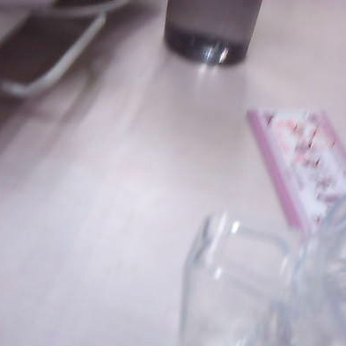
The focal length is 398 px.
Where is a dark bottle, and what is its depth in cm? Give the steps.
Pixel: (213, 30)
Opposite edges: (164, 32), (252, 32)
Size in pixels = 252 - 164 = 88 px
Physical size ≈ 6.9 cm
Depth = focal length · physical size / size in pixels = 398 · 6.9 / 88 = 31.2 cm
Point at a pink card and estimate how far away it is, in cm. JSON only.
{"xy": [310, 162], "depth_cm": 25.9}
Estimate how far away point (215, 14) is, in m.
0.29
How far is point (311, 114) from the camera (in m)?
0.29
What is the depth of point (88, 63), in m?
0.28
